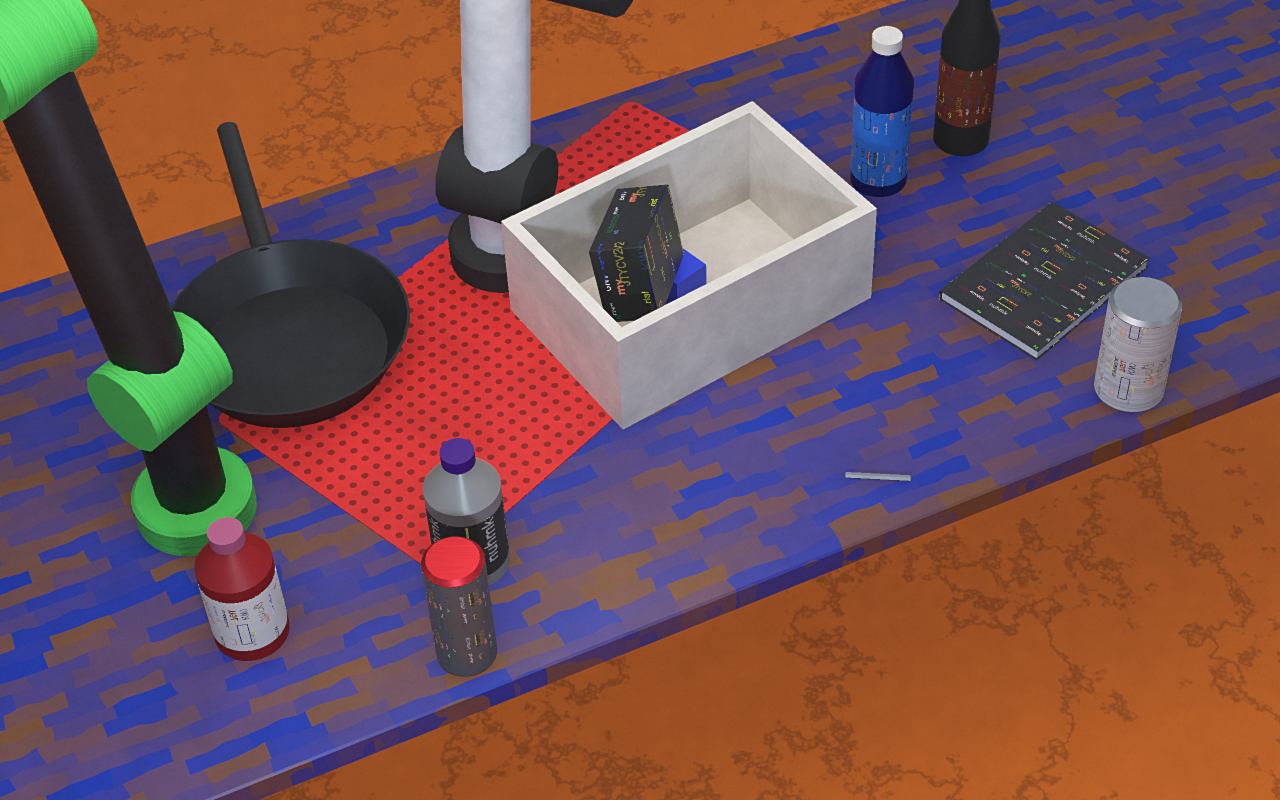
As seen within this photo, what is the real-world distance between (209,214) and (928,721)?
4.359ft

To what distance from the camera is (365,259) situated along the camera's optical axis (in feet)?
7.139

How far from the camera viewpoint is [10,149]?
3300 millimetres

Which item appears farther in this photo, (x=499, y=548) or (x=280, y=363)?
(x=280, y=363)

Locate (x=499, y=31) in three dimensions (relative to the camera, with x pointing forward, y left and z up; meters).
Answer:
(2.012, 0.130, 0.341)

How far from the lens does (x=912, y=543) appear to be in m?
2.726

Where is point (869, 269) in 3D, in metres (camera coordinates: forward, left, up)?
(2.142, -0.226, 0.128)

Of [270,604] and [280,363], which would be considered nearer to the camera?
[270,604]

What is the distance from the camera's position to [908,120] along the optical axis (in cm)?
221.8

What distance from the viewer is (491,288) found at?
2.188 meters

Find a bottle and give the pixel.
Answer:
(468, 504)

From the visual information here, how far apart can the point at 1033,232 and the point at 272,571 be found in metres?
0.861

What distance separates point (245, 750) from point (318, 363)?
0.445m

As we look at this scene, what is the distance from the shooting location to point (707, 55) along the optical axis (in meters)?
3.398

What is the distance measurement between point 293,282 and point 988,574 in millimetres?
979

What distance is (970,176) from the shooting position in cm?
229.4

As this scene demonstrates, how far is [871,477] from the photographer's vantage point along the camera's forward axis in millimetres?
2012

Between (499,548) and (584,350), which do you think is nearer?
(499,548)
